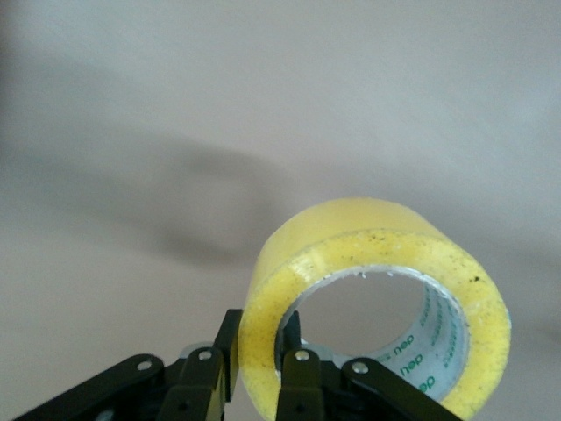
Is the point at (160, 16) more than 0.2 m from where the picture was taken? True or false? True.
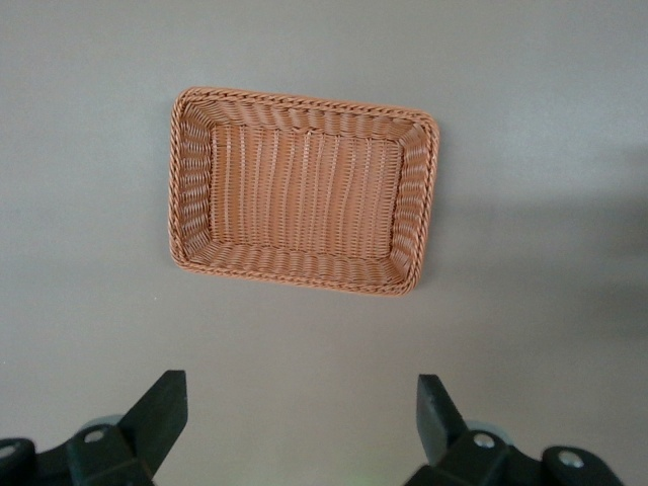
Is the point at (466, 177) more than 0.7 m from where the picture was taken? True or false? False.
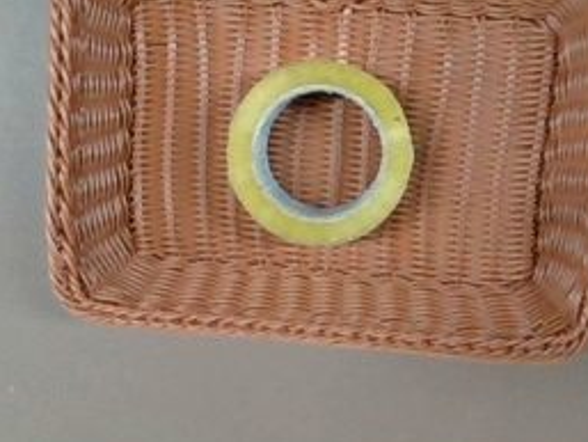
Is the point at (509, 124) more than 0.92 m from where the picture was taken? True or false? False.
